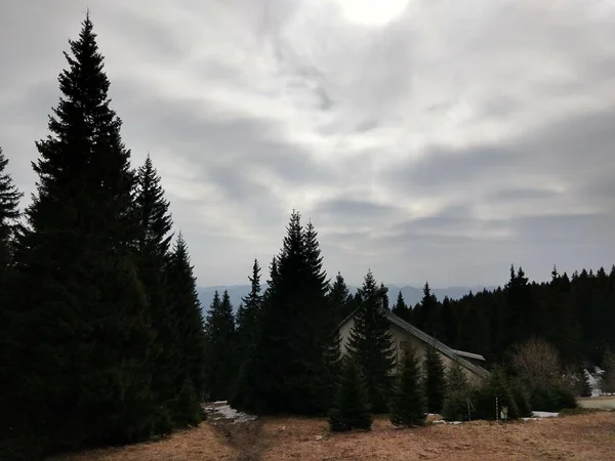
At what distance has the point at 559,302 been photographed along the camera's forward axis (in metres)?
59.5

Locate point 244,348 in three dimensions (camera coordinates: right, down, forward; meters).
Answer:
(-7.37, 13.84, 53.06)

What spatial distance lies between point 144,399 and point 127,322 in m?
3.11

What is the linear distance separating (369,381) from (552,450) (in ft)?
69.7

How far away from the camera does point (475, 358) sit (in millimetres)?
52281

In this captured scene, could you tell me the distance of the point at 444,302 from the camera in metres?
76.8

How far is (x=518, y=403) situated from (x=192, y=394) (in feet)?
58.2

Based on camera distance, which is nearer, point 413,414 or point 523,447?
point 523,447

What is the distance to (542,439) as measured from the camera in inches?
601

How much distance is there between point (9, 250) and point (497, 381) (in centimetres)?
2336

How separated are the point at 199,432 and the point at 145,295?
8.82 m

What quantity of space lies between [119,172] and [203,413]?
64.1 ft

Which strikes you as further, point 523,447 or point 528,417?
point 528,417

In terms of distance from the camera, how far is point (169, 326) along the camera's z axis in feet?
86.1

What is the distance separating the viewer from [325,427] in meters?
22.9

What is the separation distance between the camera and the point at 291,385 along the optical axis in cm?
2898

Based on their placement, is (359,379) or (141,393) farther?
(359,379)

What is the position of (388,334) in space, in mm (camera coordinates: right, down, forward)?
(6665, 8509, 37125)

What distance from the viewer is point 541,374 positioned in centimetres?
3506

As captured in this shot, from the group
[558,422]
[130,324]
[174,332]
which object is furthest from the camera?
[174,332]

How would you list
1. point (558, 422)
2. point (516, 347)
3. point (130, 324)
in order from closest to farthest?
1. point (130, 324)
2. point (558, 422)
3. point (516, 347)

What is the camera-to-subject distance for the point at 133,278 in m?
17.1

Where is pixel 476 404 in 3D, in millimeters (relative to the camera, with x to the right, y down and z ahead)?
(8503, 8762, 22891)
